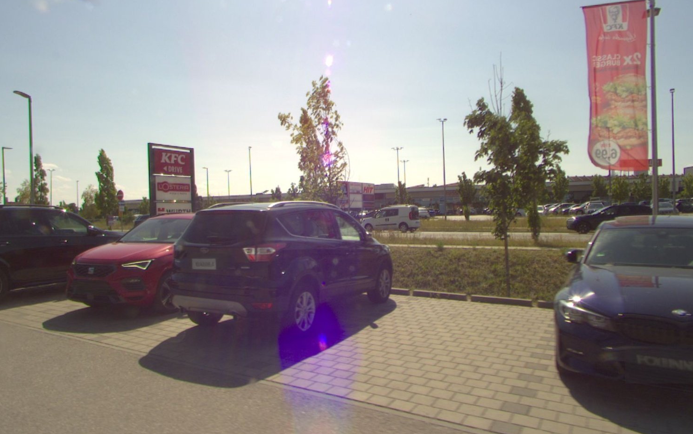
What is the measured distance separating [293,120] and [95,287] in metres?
9.01

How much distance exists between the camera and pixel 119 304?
6.72 meters

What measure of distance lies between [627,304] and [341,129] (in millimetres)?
11735

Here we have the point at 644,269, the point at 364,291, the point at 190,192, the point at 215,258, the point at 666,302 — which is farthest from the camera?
the point at 190,192

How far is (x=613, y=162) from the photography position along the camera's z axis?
453 inches

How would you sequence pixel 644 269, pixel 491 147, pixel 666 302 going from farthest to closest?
pixel 491 147 → pixel 644 269 → pixel 666 302

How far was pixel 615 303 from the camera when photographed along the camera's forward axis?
390 cm

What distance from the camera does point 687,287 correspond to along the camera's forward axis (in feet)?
13.0

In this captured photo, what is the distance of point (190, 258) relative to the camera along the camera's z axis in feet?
17.2

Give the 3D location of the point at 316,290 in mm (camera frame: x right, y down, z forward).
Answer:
(-405, 937, 6098)

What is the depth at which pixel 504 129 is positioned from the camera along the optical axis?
10.9 m

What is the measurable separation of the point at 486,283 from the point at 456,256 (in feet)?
5.88

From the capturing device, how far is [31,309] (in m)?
7.47

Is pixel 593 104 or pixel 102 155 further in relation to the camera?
pixel 102 155

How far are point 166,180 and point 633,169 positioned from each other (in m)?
17.5

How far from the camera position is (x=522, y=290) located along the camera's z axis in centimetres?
1391

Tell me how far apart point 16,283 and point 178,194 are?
42.6 feet

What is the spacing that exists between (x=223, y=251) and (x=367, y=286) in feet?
9.77

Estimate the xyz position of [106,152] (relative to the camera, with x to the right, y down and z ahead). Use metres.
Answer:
(-19.78, -5.08, 36.69)

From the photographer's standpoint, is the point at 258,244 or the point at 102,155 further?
the point at 102,155

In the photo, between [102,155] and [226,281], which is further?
[102,155]

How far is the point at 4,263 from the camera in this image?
26.5ft

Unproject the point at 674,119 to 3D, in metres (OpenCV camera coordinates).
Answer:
(27.50, -7.90, 40.29)
